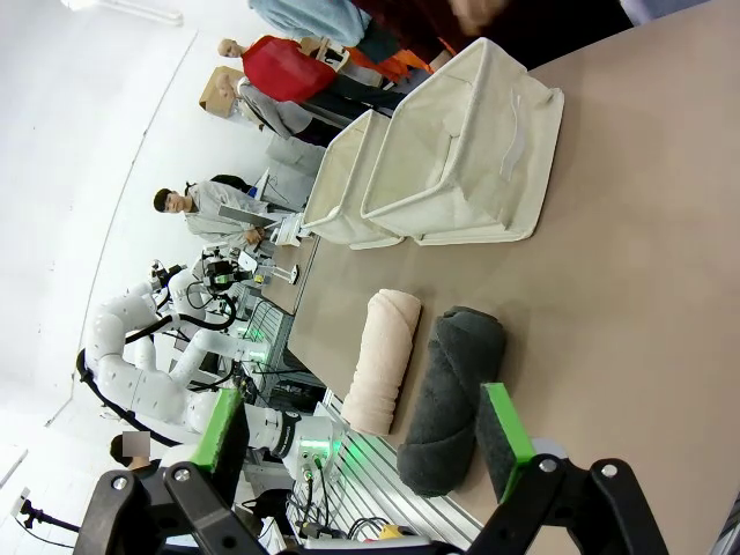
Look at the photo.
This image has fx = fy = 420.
(1) Is the width of the cream-pink towel at 379,362 above 3.3 cm?
Solution: Yes
(2) distance from the table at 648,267 to the dark grey towel at 454,392? Answer in centimeters.
Solution: 22.6 cm
(3) What is the true length of the cream-pink towel at 379,362, not its size in pixels? Answer in centimeters.
Solution: 21.3 cm
